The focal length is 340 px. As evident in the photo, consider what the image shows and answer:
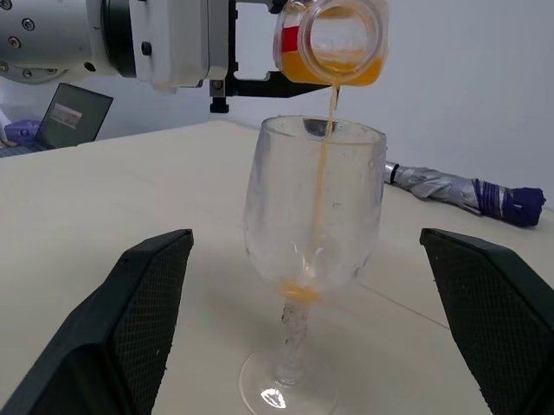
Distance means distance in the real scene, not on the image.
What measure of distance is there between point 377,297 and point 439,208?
26.5cm

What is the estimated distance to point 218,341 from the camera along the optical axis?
0.855 ft

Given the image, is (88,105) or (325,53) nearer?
(325,53)

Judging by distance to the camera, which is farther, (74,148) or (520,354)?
(74,148)

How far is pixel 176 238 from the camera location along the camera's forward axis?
0.089 m

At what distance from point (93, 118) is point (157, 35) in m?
0.855

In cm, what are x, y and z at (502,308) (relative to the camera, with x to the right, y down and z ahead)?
(4.6, 2.0, 6.7)

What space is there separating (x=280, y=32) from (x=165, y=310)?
0.514ft

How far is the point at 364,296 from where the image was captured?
323 mm

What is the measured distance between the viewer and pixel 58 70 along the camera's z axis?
197 millimetres

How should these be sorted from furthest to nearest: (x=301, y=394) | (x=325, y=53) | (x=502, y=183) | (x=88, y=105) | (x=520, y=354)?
1. (x=88, y=105)
2. (x=502, y=183)
3. (x=301, y=394)
4. (x=325, y=53)
5. (x=520, y=354)

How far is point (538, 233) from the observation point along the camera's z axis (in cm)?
47.7

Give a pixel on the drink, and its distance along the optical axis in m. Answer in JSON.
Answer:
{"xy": [318, 186], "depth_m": 0.154}

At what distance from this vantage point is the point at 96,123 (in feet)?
2.832

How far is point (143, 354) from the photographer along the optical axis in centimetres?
6.6

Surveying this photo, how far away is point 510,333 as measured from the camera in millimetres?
65

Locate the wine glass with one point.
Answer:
(312,226)

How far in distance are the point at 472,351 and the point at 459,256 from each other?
0.071ft

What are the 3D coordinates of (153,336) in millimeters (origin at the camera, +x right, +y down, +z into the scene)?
(-25, 27, 71)
